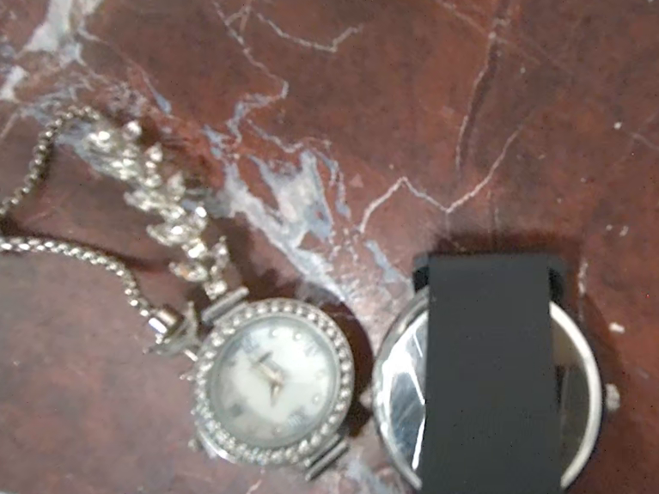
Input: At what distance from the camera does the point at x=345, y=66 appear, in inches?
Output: Roughly 4.2 in.
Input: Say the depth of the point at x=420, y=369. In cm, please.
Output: Approximately 10.2 cm.
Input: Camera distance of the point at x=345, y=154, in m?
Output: It's about 0.109 m away.
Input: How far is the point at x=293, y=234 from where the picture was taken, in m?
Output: Estimated at 0.114 m.
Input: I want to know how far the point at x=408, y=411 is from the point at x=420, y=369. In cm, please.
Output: roughly 0.7 cm
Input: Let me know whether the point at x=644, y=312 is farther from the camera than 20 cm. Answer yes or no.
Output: No
